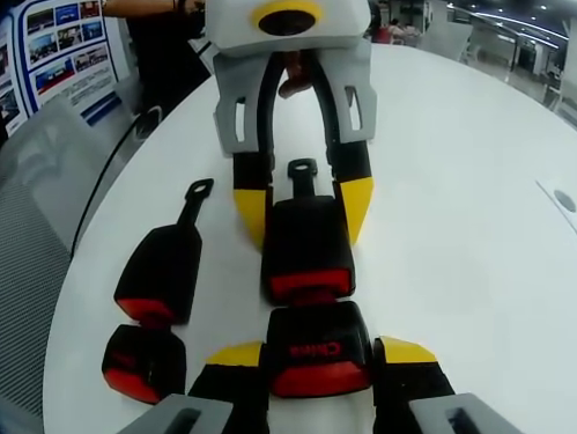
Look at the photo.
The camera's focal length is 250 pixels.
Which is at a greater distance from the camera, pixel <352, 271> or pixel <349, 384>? pixel <352, 271>
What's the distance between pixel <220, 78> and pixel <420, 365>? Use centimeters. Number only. 17.2
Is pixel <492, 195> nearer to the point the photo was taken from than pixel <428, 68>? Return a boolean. True
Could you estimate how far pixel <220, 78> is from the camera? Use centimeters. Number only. 12.3
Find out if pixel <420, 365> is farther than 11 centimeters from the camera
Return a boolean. False
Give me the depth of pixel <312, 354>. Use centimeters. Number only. 9.5
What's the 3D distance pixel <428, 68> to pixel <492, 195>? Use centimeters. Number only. 68.0
